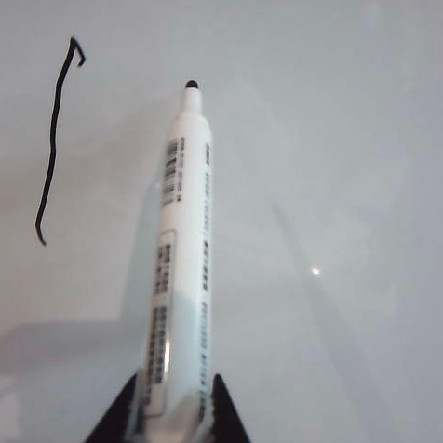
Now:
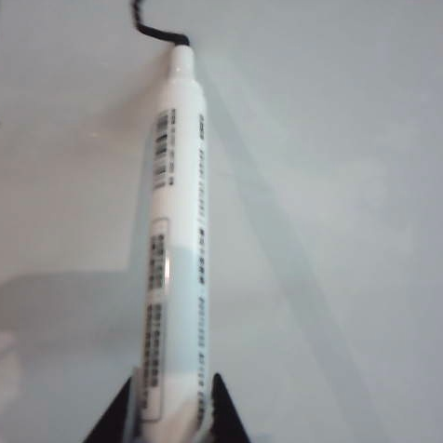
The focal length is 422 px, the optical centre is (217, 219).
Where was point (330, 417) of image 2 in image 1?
out of view
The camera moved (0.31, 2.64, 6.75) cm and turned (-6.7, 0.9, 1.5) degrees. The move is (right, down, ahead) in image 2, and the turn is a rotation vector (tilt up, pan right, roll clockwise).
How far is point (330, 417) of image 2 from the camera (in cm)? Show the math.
Match in image 1: out of view, so can't triangulate
Depth ≈ 21.2 cm
